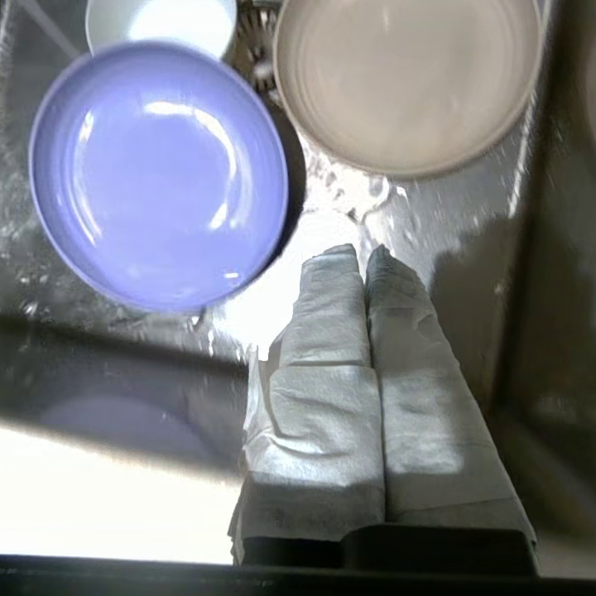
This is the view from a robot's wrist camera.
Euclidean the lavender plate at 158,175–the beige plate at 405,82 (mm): 205
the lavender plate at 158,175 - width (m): 0.194
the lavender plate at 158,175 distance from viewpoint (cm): 40.4
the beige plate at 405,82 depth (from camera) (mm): 420
